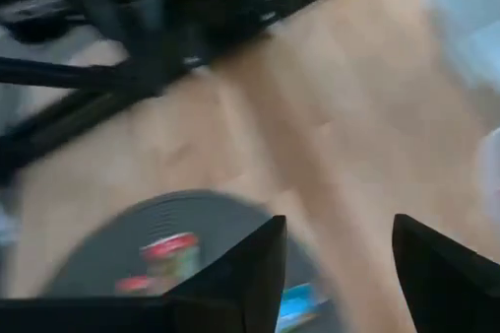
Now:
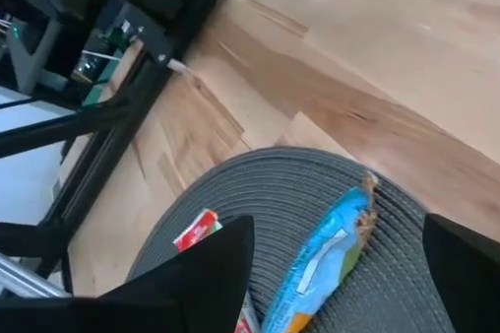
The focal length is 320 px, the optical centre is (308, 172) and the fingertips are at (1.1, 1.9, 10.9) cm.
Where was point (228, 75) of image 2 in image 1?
[245, 113]
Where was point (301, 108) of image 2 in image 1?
[292, 188]
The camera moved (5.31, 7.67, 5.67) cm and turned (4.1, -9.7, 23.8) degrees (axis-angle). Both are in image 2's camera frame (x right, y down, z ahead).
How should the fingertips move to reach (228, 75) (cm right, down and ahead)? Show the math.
In image 1: (245, 113)
Lens distortion: small
Without the rotation = (245, 113) rotated by (-4.1, 9.7, -23.8) degrees = (286, 155)
Disparity in y = 155 - 75 = 80 px
Pixels from centre = 155 - 172 = -17 px
Depth = (focal length × move down - pixels from centre × move ahead) / disparity = (320 × 7.67 - (-17) × 5.67) / 80 = (2454.4 - (-96.39)) / 80 = 2550.79 / 80 = 31.9 cm
Right of the camera = (x - centre x) × depth / focal length = (228 - 308) × 31.9 / 320 = -8.0 cm
Down from the camera = (y - centre y) × depth / focal length = (75 - 172) × 31.9 / 320 = -9.7 cm
From the fingertips = (right, down, depth) - fingertips = (-8.0, -9.7, 31.9) - (1.1, 1.9, 10.9) = (-9.1, -11.6, 21.0) cm
Would the fingertips close on that exact spot? no
